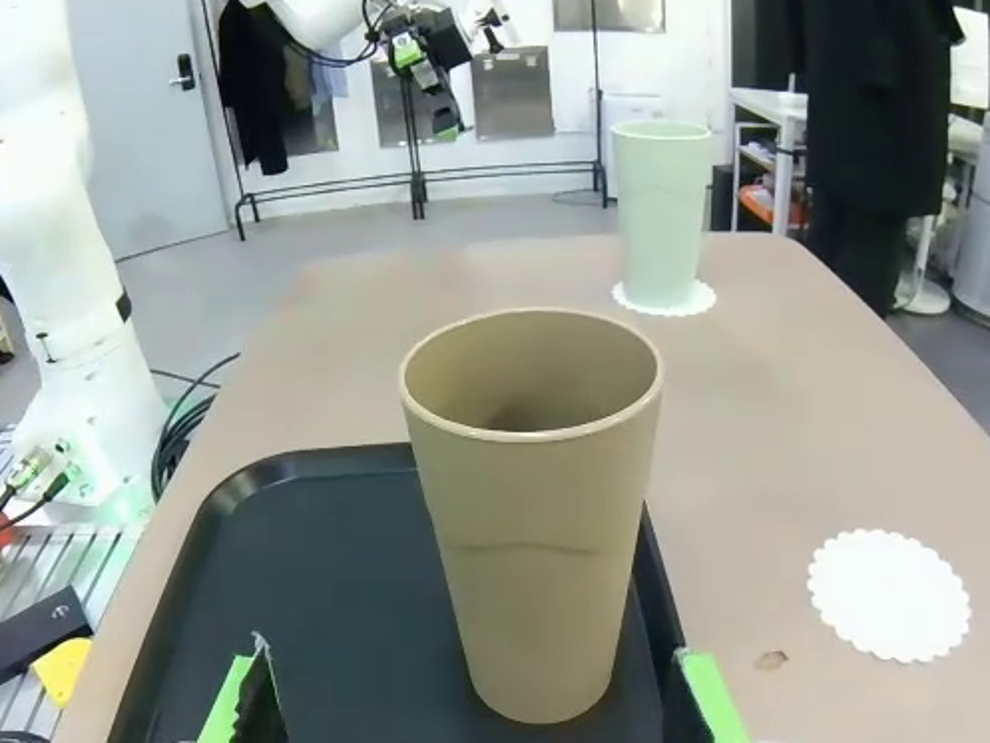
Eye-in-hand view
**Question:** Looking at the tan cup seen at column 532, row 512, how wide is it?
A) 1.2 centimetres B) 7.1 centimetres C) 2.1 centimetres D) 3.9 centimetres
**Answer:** B

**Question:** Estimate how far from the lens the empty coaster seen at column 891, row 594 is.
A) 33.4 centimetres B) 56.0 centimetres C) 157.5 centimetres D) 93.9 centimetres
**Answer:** A

